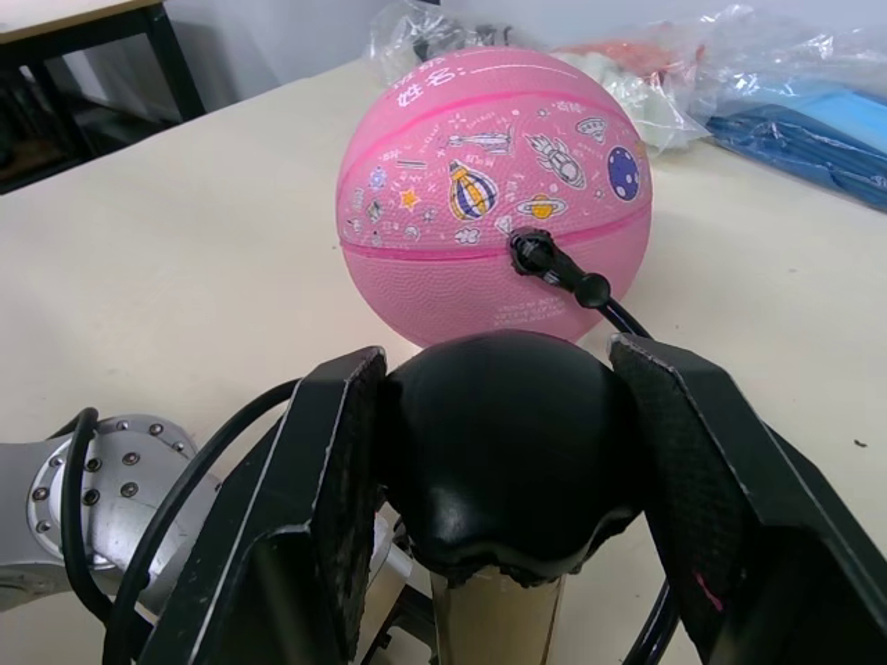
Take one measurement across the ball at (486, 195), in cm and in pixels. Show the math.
True size ≈ 16.8 cm
Edges: (338, 201), (651, 189)
Size in the image = √((651 − 338)² + (201 − 189)²) = 313 px
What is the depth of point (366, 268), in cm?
28.1
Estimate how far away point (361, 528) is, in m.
0.072
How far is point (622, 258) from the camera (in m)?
0.280
